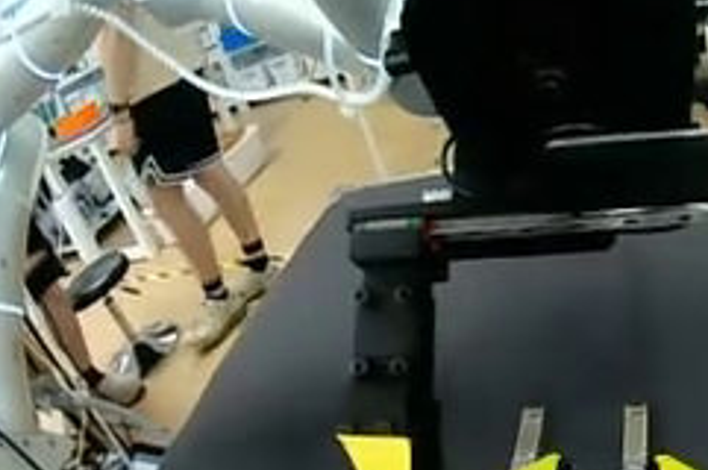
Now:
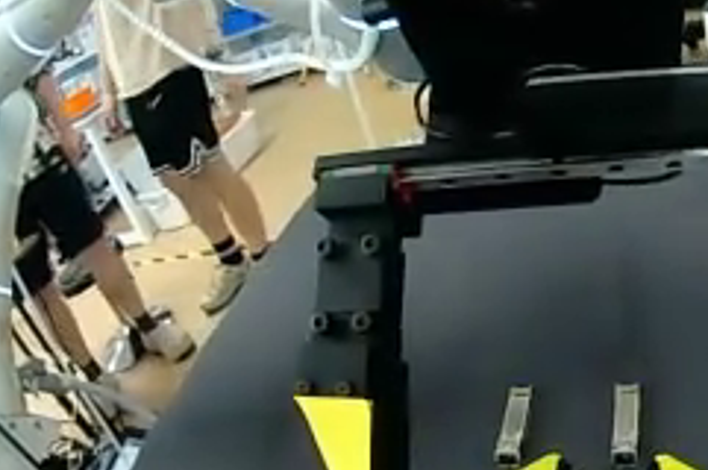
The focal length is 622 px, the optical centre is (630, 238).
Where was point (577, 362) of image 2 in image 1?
[587, 382]
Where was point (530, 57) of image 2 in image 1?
[550, 120]
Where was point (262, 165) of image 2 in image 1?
[267, 180]
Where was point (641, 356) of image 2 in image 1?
[649, 375]
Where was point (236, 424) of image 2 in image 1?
[254, 444]
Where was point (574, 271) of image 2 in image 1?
[583, 293]
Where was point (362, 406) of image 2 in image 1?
[403, 445]
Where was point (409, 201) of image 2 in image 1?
[437, 250]
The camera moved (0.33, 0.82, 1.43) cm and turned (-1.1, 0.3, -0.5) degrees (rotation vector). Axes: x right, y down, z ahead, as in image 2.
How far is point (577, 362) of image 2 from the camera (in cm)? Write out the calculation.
In image 1: (587, 382)
Lens distortion: small
With the camera's turn undone = (587, 382) rotated by (1.1, -0.3, 0.5) degrees = (583, 369)
Disparity in y = 369 - 362 = 7 px, too small to triangulate
Depth by eye: about 40.9 cm
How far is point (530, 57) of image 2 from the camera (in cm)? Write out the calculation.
In image 1: (550, 120)
Lens distortion: too large to triangulate
Depth by eye: about 14.5 cm
